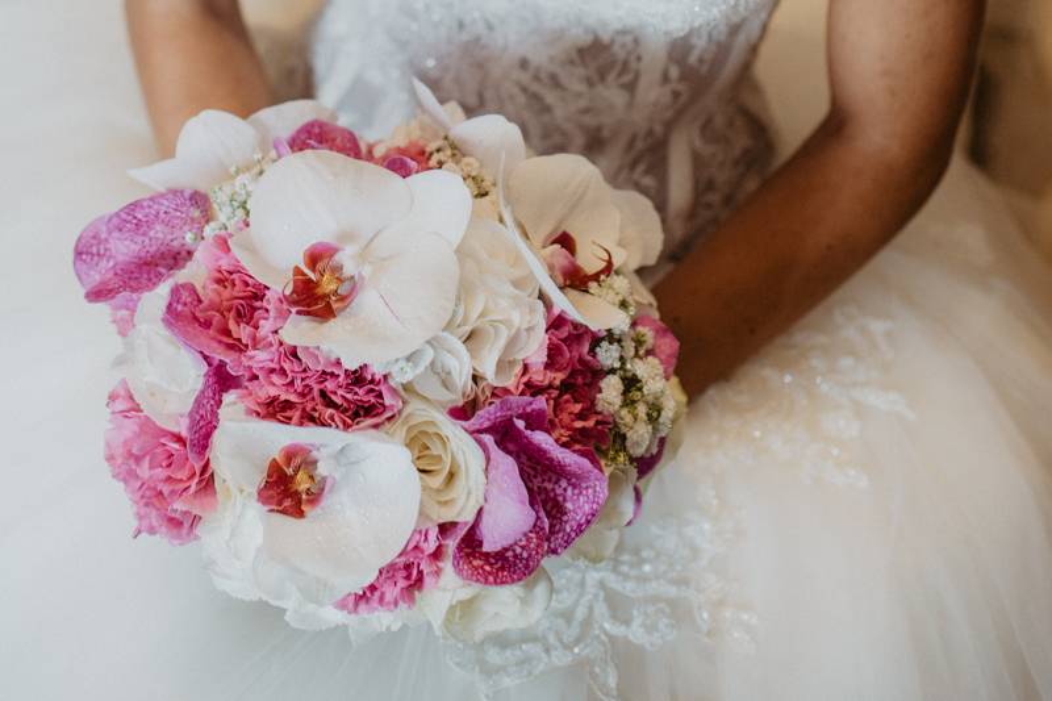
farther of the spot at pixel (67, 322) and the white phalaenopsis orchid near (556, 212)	the spot at pixel (67, 322)
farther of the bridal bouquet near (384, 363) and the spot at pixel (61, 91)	the spot at pixel (61, 91)
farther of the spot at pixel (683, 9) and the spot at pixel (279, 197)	the spot at pixel (683, 9)
